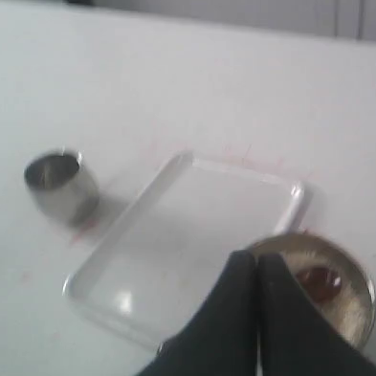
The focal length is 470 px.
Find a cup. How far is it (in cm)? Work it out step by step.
Pixel: (62, 184)
Opposite edges: (43, 154), (86, 227)
Apparent size = sqrt((86 - 43)^2 + (227 - 154)^2) = 85 px
Physical size: about 10.4 cm
Depth = focal length * physical size / apparent size = 470 * 10.4 / 85 = 57.5 cm
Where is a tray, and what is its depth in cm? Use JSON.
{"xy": [181, 243], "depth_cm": 56.1}
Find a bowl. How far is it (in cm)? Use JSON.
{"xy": [360, 288], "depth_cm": 44.4}
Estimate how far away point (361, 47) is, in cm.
85.4
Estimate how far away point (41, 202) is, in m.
0.55
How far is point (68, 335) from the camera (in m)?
0.49
